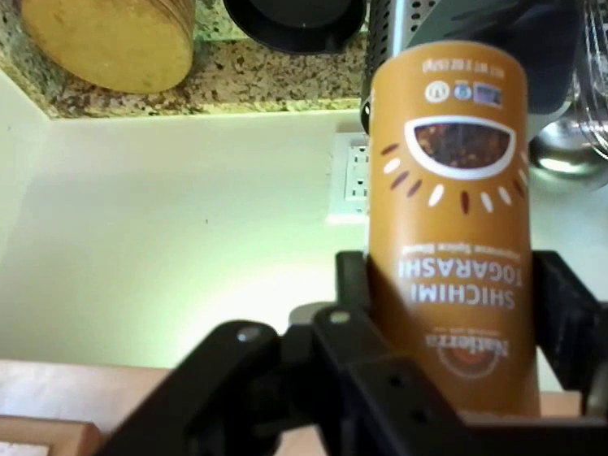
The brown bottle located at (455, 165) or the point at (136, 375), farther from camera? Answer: the point at (136, 375)
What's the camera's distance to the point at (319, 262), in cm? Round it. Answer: roughly 63 centimetres
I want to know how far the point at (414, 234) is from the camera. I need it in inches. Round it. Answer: roughly 6 inches
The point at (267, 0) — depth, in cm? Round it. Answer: roughly 70 centimetres
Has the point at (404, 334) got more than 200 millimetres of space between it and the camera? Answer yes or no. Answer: no
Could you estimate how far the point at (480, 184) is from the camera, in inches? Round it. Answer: roughly 6 inches
